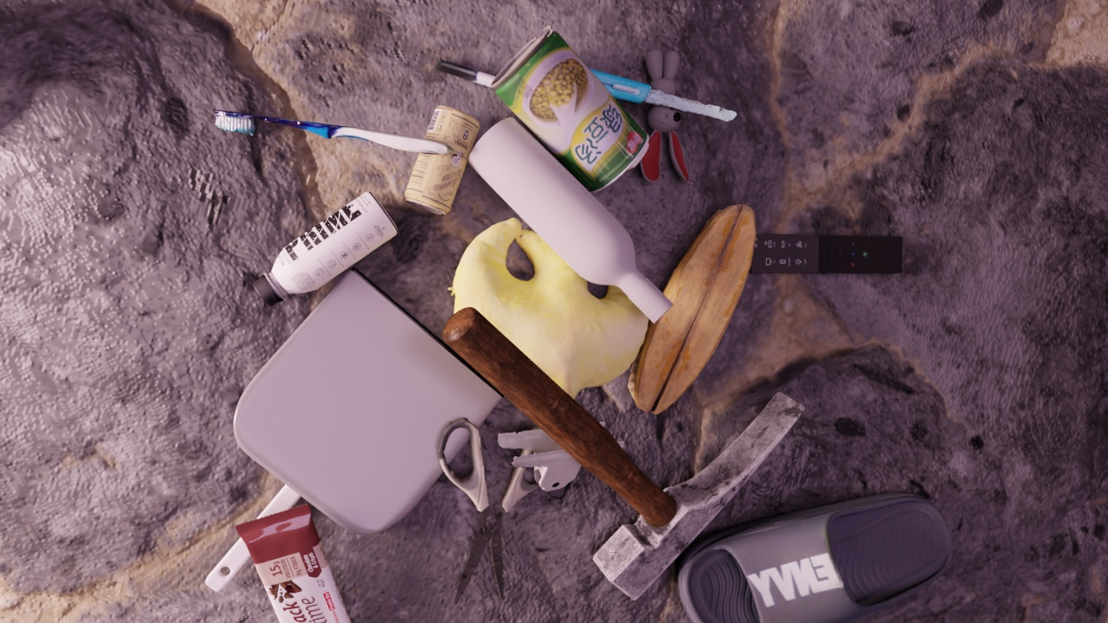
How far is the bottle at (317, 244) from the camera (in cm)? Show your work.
Endpoints: (259, 295), (385, 211)
True size ≈ 11.8 cm
Size in pixels = √((385 − 259)² + (295 − 211)²) = 151 px
Focal length ≈ 790 px
Depth = focal length × true size ÷ size in pixels = 790 × 11.8 ÷ 151 = 61.7 cm
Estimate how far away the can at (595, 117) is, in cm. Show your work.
Endpoints: (524, 61), (624, 173)
True size ≈ 12.0 cm
Size in pixels = √((624 − 524)² + (173 − 61)²) = 150 px
Depth = focal length × true size ÷ size in pixels = 790 × 12.0 ÷ 150 = 63.2 cm
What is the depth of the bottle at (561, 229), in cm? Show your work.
Endpoints: (483, 133), (664, 314)
True size ≈ 20.2 cm
Size in pixels = √((664 − 483)² + (314 − 133)²) = 256 px
Depth = focal length × true size ÷ size in pixels = 790 × 20.2 ÷ 256 = 62.3 cm
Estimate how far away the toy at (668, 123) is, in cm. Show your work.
Endpoints: (658, 50), (658, 179)
True size ≈ 11.1 cm
Size in pixels = 179 − 50 = 129 px
Depth = focal length × true size ÷ size in pixels = 790 × 11.1 ÷ 129 = 68.0 cm
